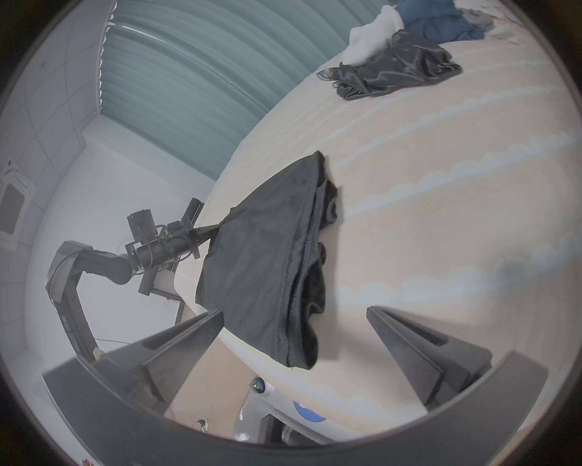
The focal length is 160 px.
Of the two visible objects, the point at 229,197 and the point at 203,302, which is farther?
the point at 229,197

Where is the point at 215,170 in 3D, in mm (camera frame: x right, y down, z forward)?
(-1213, -1016, 2285)

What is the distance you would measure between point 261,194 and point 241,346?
22.8 centimetres

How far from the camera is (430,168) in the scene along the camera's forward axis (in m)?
0.094

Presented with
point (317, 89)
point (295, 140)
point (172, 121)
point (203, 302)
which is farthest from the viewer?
point (172, 121)

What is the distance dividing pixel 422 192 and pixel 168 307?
319.4 cm

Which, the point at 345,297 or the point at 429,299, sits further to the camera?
the point at 345,297

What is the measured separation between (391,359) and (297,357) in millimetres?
61

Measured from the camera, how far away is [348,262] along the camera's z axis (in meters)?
0.120

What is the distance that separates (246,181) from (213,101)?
1669 mm

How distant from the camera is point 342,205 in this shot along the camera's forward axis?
0.150 meters

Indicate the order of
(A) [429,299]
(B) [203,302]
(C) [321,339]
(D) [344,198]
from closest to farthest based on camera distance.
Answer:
(A) [429,299] → (C) [321,339] → (D) [344,198] → (B) [203,302]

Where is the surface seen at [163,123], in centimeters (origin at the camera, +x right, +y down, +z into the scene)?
(-172.5, -148.5, 147.6)

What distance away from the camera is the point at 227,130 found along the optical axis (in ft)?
5.346

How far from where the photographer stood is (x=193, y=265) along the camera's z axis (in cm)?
53.7

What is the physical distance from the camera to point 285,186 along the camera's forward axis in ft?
0.697

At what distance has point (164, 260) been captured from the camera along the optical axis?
28.8 cm

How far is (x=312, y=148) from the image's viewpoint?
0.245 metres

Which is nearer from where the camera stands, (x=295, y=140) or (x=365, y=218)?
(x=365, y=218)

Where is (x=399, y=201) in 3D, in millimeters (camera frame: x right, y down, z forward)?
(86, -25, 107)

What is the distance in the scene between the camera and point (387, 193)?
4.62 inches

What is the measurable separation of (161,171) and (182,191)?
471 mm

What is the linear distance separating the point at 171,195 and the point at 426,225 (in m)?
3.082
